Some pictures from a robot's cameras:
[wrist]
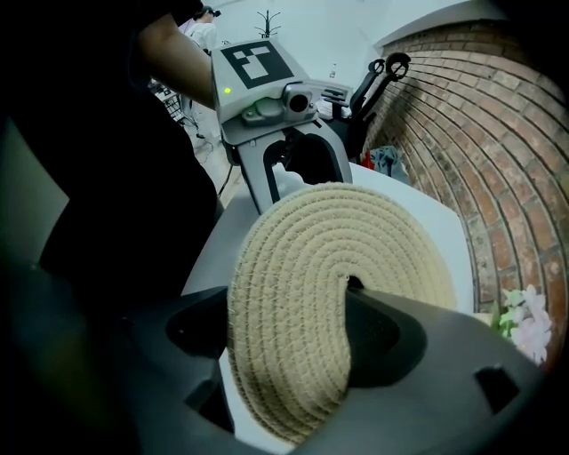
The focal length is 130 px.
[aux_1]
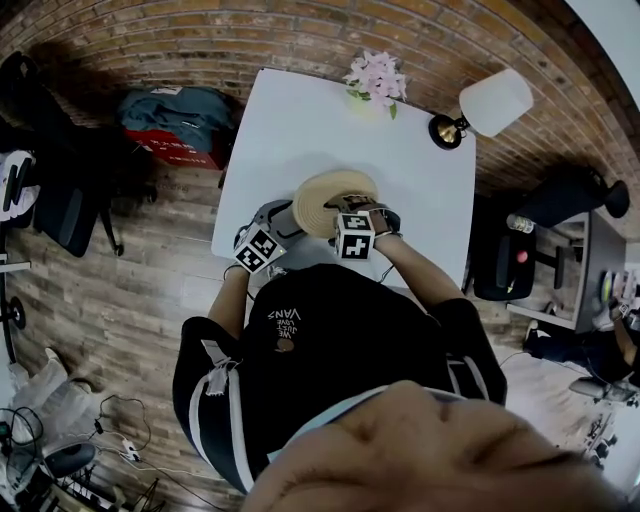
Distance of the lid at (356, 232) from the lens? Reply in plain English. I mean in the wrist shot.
Approximately 104 millimetres.

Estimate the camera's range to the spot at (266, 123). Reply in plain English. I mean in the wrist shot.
The camera is 112 millimetres from the spot at (266, 123).

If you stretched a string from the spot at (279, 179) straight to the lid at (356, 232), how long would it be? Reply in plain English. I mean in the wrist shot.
approx 196 millimetres

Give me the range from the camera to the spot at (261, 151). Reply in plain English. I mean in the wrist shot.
It's 115 millimetres away.

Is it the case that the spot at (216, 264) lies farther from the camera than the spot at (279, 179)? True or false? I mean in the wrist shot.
False

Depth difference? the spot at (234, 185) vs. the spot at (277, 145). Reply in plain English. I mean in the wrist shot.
By about 1192 millimetres.

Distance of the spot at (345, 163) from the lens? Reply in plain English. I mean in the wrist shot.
Its depth is about 138 millimetres.

